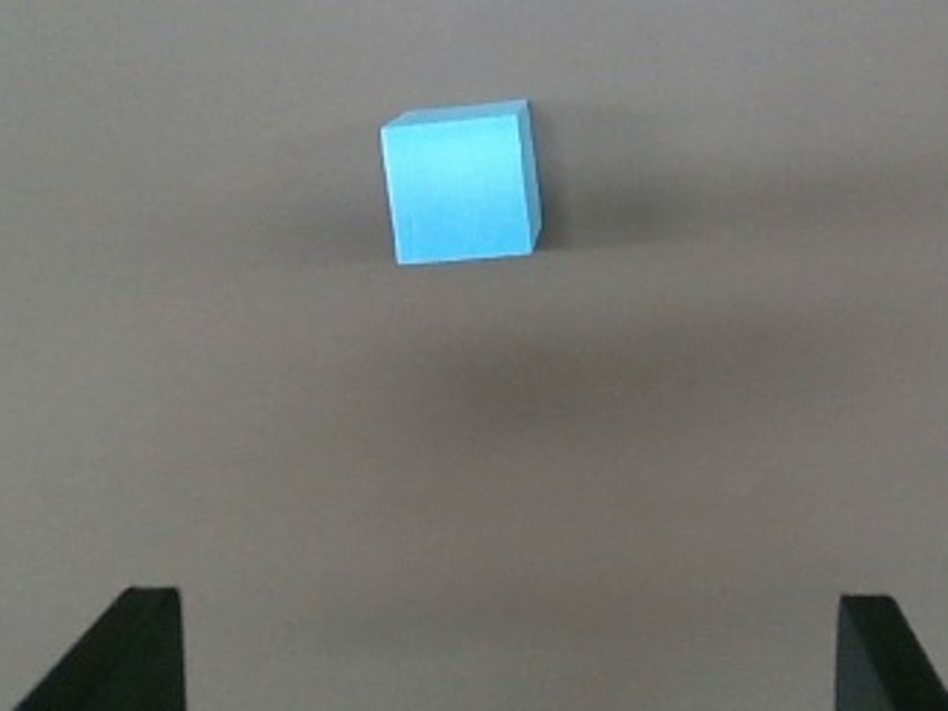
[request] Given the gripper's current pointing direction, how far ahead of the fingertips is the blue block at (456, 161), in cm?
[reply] 32.9
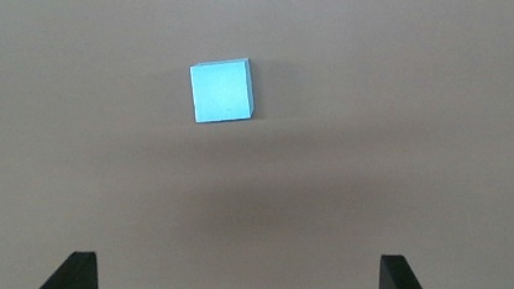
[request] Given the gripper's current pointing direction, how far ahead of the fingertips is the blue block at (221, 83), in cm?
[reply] 36.5
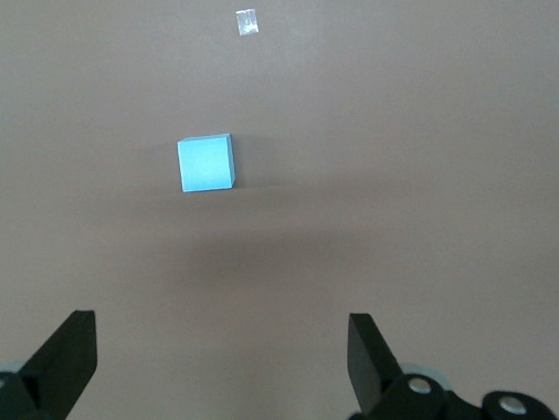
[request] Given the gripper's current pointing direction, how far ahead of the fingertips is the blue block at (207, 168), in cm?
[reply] 36.3
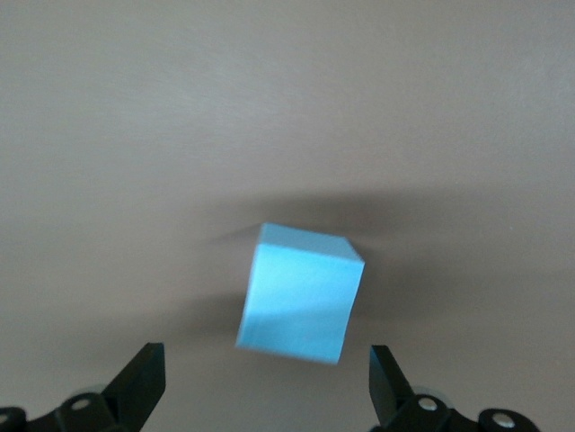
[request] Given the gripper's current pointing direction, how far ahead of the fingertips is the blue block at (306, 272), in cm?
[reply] 1.5
